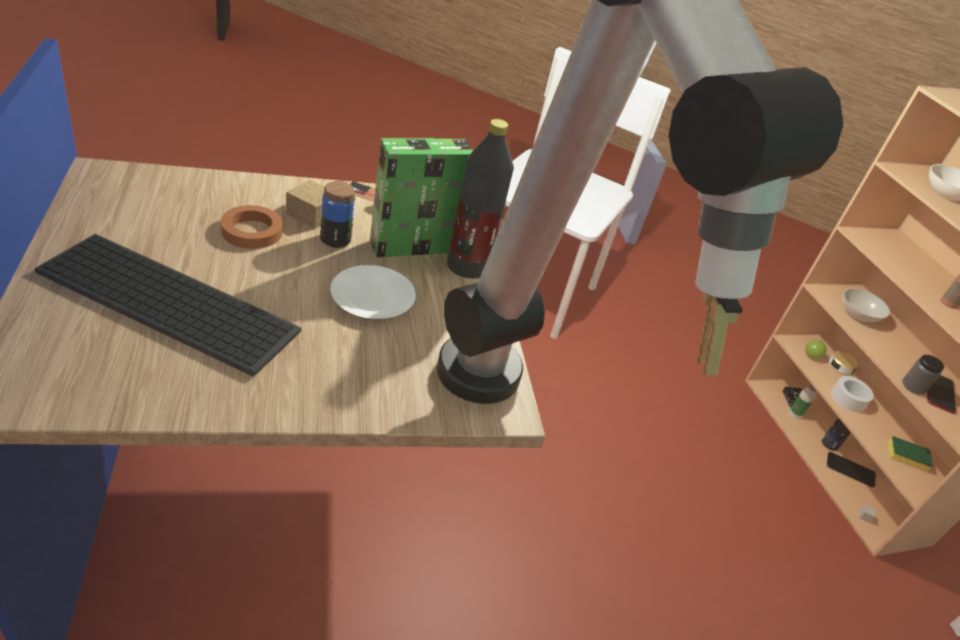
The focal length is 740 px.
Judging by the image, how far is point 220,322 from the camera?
3.987 ft

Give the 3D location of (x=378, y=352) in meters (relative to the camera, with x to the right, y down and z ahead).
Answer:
(-0.172, 0.055, 1.256)

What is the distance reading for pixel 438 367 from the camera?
4.034 feet

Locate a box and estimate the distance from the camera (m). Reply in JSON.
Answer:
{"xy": [305, 203], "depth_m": 1.467}

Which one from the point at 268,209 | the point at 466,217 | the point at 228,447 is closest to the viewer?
the point at 466,217

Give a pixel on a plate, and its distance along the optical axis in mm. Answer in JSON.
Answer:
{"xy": [373, 291], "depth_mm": 1370}

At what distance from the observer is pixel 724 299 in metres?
0.77

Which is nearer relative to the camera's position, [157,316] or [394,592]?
[157,316]

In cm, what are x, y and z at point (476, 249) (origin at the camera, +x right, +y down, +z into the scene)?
(-0.7, -13.5, 141.8)

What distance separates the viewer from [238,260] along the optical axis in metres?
1.37

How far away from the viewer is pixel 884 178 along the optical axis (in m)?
2.21

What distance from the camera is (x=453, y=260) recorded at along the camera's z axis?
145.4 cm

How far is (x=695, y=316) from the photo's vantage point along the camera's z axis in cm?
298.8

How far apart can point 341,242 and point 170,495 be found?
0.95 meters

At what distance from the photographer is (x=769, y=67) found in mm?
691

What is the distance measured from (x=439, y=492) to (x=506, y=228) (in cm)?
125.2

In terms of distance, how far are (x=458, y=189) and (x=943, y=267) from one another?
164.3cm

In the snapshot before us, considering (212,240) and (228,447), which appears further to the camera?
(228,447)

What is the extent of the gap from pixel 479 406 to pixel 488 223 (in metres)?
0.37
